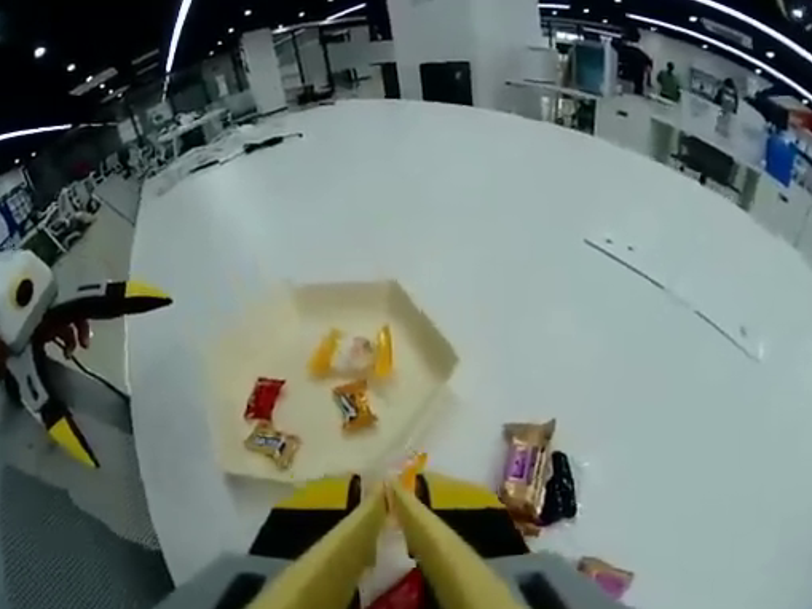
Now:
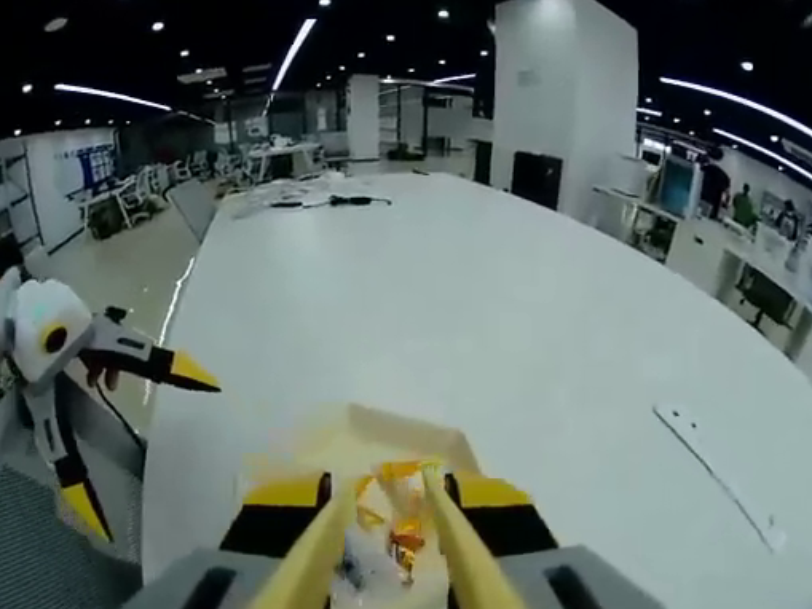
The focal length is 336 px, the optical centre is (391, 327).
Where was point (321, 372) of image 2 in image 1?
[265, 277]
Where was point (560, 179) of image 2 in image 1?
[471, 80]
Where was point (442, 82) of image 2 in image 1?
[335, 18]
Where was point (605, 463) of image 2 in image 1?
[546, 286]
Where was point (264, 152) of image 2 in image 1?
[172, 133]
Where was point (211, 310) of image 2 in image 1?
[158, 269]
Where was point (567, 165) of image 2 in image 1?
[474, 66]
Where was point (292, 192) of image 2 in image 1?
[207, 154]
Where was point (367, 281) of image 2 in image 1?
[292, 199]
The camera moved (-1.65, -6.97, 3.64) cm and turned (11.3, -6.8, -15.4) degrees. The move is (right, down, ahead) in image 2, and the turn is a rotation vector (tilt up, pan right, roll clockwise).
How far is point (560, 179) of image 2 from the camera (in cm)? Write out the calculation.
Same point in image 1: (471, 80)
Lens distortion: too large to triangulate
Depth ≈ 233.2 cm
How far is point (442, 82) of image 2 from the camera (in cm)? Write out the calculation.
Same point in image 1: (335, 18)
Lens distortion: too large to triangulate
Depth ≈ 496.4 cm
